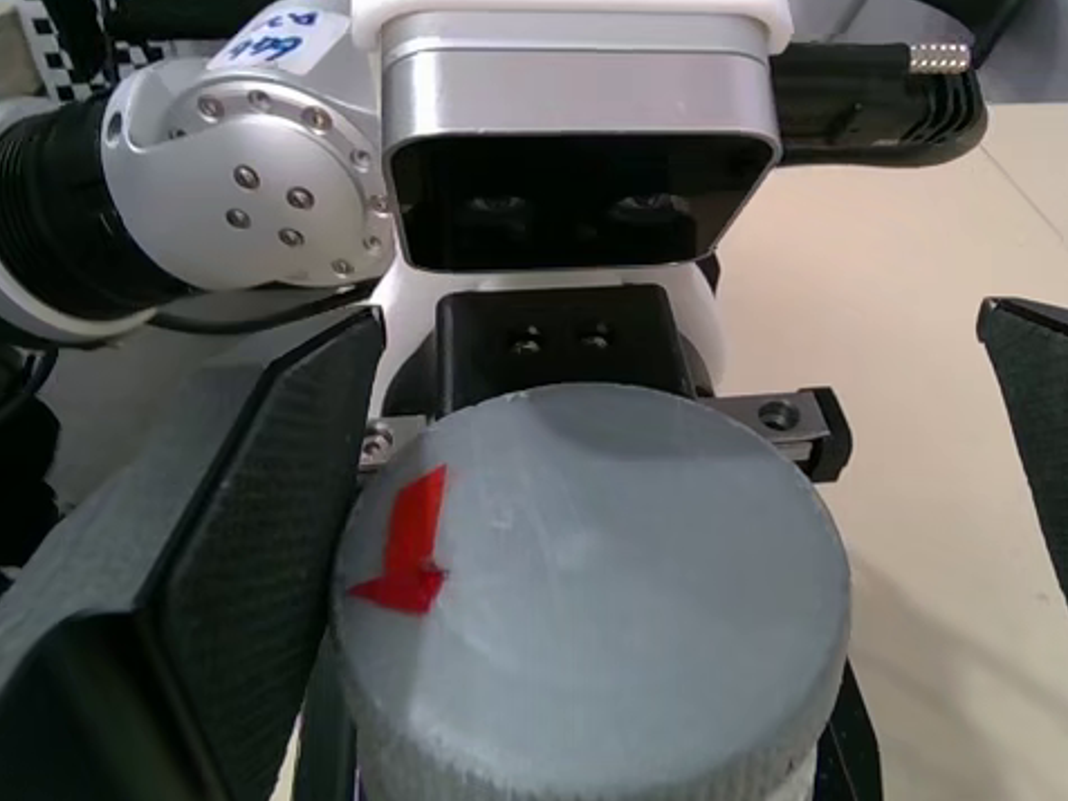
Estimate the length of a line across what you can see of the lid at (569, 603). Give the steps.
True span ≈ 4.5 cm
Edge pixels: (333, 603), (851, 603)
Apparent span = 851 - 333 = 518 px
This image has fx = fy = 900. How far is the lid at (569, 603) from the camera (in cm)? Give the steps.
Depth = focal length · true span / apparent span = 900 · 4.5 / 518 = 7.8 cm
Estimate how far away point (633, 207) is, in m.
0.109
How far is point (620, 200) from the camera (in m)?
0.107
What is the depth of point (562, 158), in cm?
9.5
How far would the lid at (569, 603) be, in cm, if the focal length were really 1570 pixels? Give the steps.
Depth = focal length · true span / apparent span = 1570 · 4.5 / 518 = 13.6 cm
